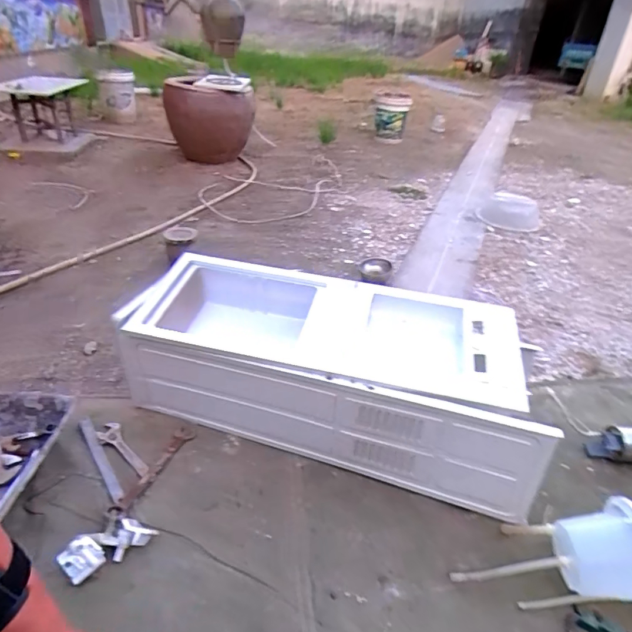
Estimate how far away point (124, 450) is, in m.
0.957
